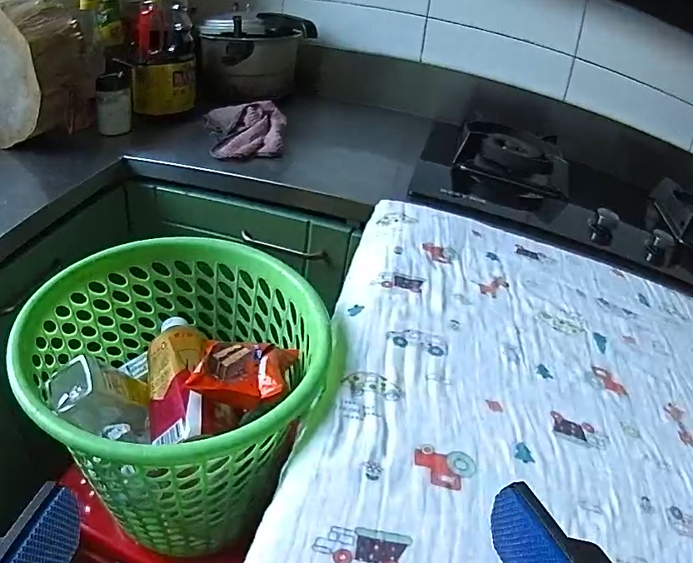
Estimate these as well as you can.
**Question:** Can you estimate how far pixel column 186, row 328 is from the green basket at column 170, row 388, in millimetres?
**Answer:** 83

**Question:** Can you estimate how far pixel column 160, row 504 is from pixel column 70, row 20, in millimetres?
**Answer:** 707

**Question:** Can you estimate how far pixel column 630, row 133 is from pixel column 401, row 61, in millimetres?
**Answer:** 536

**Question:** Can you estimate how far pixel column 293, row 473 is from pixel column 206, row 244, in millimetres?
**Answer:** 268

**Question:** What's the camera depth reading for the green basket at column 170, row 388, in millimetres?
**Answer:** 394

